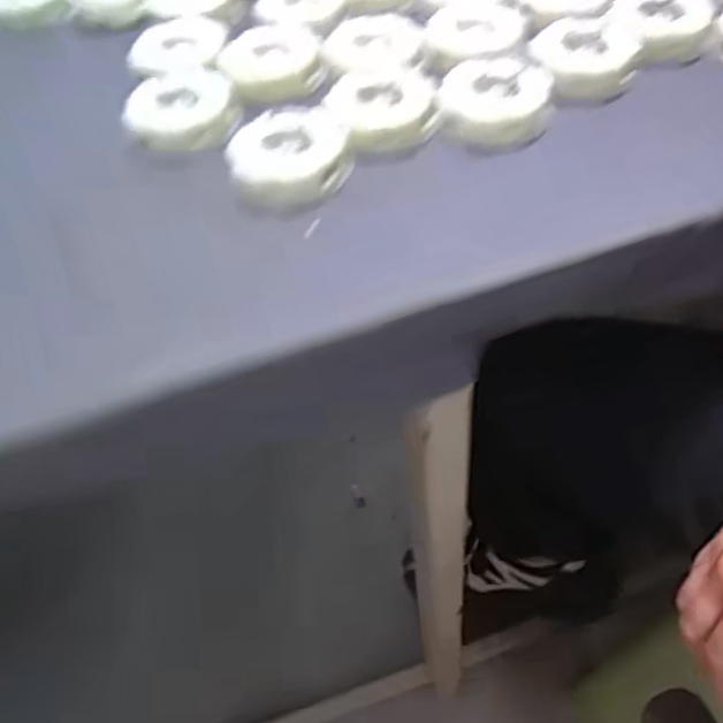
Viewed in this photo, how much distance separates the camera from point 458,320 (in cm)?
32.9

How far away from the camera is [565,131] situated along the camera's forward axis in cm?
39.9

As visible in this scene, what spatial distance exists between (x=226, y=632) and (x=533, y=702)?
0.40 metres

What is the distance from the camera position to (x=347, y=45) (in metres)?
0.44

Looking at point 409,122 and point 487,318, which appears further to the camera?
point 409,122

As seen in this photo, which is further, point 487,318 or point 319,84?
point 319,84

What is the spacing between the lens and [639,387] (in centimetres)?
57.5

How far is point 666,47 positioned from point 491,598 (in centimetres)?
65.5

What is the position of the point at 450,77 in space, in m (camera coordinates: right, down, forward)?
(0.051, -0.162, 0.399)

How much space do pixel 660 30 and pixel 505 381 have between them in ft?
0.94

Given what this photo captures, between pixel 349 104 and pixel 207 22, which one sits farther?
pixel 207 22

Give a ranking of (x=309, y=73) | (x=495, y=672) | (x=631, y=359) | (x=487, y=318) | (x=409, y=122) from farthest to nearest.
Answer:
(x=495, y=672) → (x=631, y=359) → (x=309, y=73) → (x=409, y=122) → (x=487, y=318)

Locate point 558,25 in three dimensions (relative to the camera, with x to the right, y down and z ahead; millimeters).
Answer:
(122, -207, 430)

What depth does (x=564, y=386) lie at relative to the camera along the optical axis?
23.32 inches

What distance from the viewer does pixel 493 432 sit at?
62.2 centimetres

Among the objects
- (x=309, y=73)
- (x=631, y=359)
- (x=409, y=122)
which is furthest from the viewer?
(x=631, y=359)

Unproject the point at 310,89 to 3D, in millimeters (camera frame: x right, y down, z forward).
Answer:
(-32, -169, 433)

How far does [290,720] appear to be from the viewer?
80.8 centimetres

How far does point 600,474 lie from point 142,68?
48.1cm

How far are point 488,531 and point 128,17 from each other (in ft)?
1.71

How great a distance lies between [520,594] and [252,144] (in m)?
0.68

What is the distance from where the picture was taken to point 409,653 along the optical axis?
0.93 metres

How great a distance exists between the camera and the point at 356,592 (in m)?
0.96
